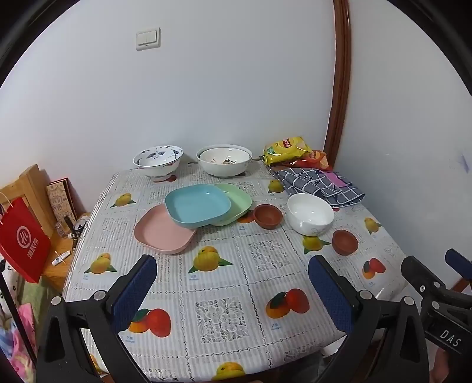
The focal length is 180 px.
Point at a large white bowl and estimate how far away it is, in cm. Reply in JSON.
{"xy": [224, 159], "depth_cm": 70.0}
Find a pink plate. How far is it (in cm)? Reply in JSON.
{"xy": [160, 234], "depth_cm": 39.6}
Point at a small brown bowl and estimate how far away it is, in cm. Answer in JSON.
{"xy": [267, 216], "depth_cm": 45.1}
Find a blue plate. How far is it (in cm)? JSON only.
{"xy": [197, 207], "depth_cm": 43.9}
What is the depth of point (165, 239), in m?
0.385
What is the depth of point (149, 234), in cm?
39.5
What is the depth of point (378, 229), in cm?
42.9
